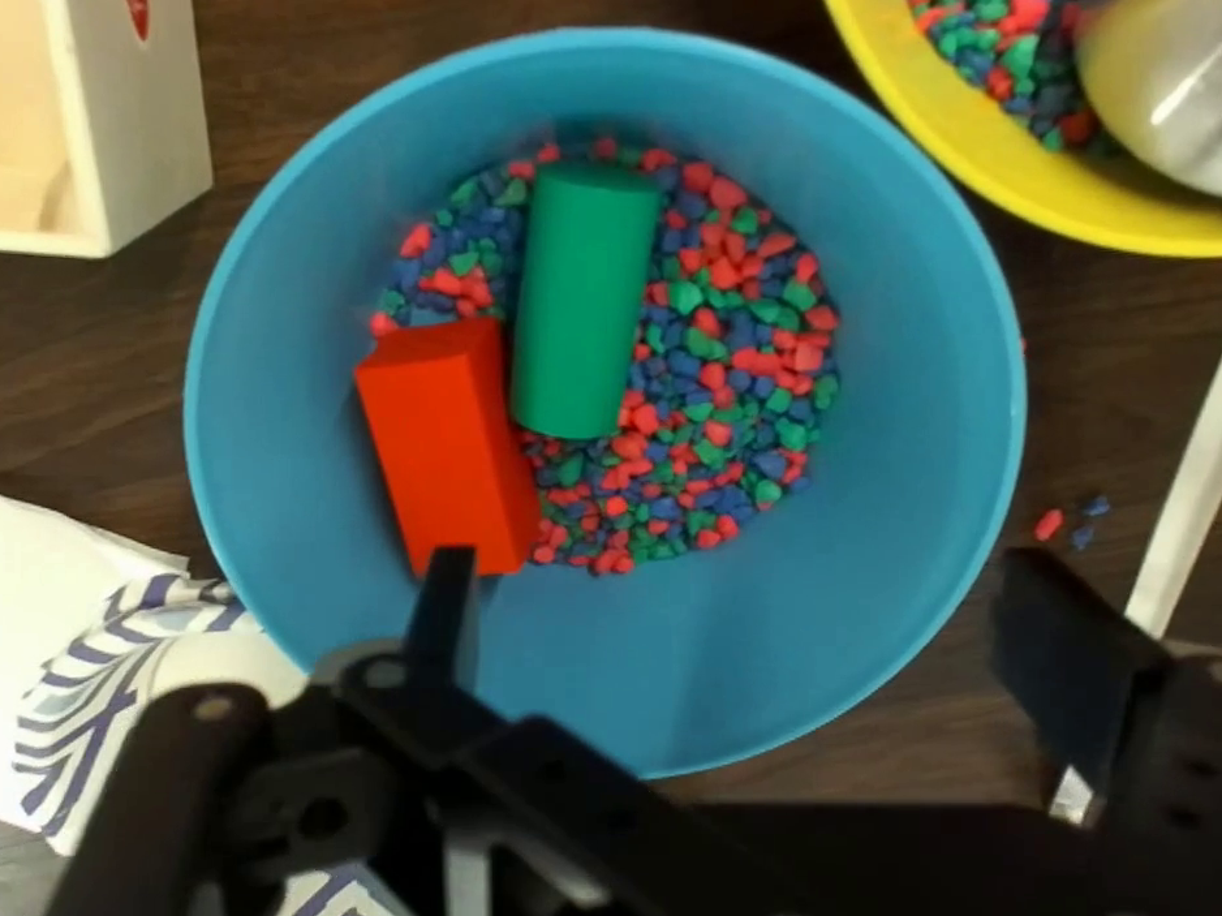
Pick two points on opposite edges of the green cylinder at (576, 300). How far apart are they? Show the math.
Actual size ~ 2.9 cm
Endpoints: (520, 288), (640, 314)
Size in pixels = sqrt((640 - 520)**2 + (314 - 288)**2) = 123 px
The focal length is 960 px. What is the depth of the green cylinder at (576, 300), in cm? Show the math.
Distance = focal length * actual size / size in pixels = 960 * 2.9 / 123 = 22.6 cm
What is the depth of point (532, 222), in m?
0.218
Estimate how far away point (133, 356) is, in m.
0.263
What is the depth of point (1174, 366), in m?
0.259
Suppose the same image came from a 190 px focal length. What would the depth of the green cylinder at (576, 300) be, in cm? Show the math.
Distance = focal length * actual size / size in pixels = 190 * 2.9 / 123 = 4.5 cm
